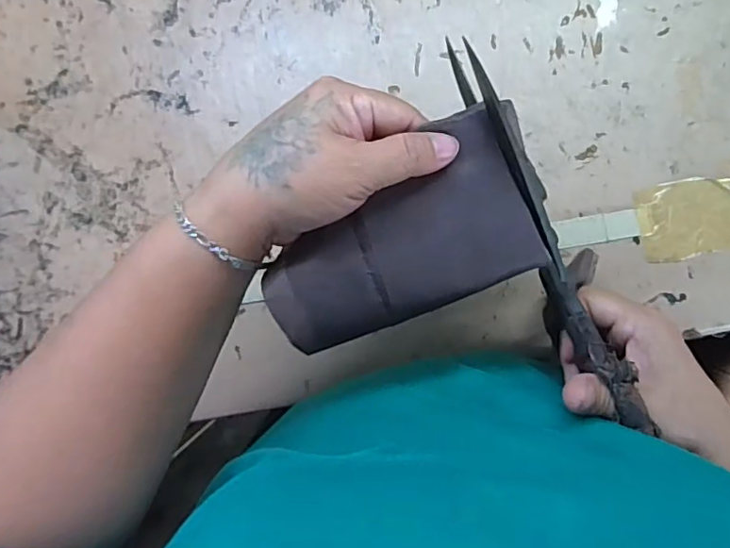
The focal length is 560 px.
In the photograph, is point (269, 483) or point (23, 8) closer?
point (269, 483)

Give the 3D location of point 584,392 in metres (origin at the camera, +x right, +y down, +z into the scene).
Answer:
(0.101, 0.054, 0.254)

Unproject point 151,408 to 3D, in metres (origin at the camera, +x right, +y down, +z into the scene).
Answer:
(-0.088, 0.055, 0.257)

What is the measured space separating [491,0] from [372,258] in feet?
0.761

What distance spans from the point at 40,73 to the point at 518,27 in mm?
349

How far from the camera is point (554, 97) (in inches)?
14.51

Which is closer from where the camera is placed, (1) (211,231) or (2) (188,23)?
(1) (211,231)

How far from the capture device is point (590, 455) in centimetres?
24.2

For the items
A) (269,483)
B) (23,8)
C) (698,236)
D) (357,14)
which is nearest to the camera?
(269,483)

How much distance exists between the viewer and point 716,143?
1.147 feet

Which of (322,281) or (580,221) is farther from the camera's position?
(580,221)

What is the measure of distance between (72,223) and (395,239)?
28.0 centimetres

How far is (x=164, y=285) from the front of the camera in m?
0.246

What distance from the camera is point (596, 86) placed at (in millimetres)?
364

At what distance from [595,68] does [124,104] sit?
33.8 centimetres

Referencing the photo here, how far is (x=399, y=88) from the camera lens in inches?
15.28

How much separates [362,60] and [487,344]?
21.8 centimetres

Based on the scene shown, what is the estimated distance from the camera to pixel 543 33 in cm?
36.8

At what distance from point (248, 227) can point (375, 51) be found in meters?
0.211

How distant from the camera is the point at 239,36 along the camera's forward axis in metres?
0.404

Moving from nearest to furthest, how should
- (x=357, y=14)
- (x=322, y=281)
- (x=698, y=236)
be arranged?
(x=322, y=281)
(x=698, y=236)
(x=357, y=14)

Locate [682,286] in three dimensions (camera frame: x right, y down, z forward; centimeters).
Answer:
(21.4, 0.8, 35.7)

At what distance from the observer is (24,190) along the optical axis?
17.20 inches
